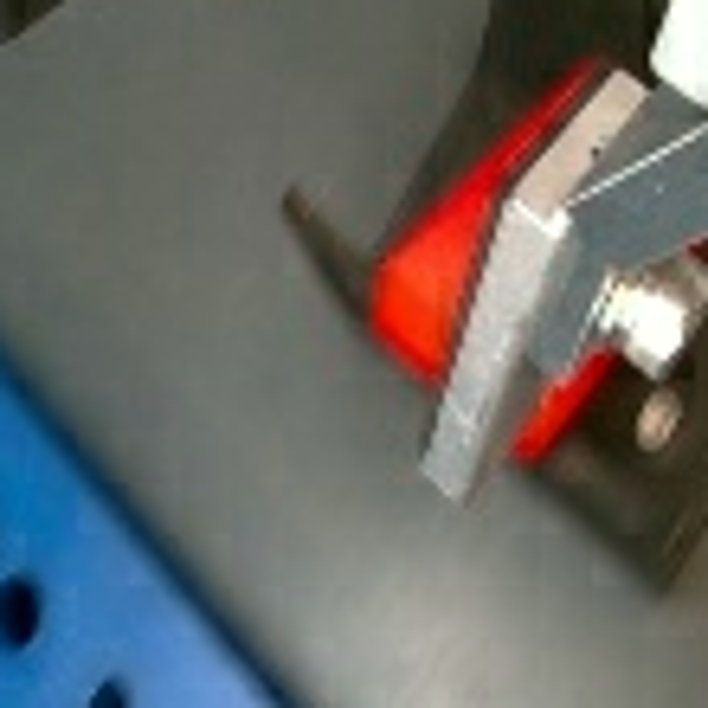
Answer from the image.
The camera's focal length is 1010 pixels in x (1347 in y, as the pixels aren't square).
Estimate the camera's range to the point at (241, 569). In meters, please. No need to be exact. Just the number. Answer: 0.34
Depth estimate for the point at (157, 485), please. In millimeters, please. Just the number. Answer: 357
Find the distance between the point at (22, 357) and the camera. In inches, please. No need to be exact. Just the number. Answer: 15
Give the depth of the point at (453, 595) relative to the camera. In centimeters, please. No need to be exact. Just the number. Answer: 33
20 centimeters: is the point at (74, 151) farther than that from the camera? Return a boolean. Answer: True
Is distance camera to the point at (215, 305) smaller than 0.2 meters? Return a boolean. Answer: False
